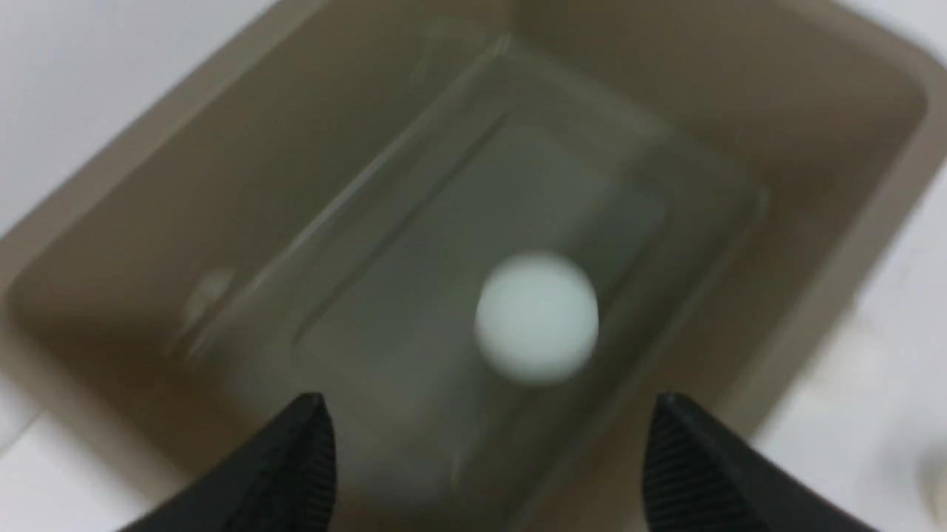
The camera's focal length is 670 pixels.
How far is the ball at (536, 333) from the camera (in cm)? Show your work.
Real size: about 6.4 cm
Endpoints: (536, 253), (536, 384)
Size in the image = 384 - 253 = 131 px
Depth = focal length * real size / size in the image = 670 * 6.4 / 131 = 32.7 cm
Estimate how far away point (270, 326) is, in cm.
31.2
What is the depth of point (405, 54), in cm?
31.2
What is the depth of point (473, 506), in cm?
28.6
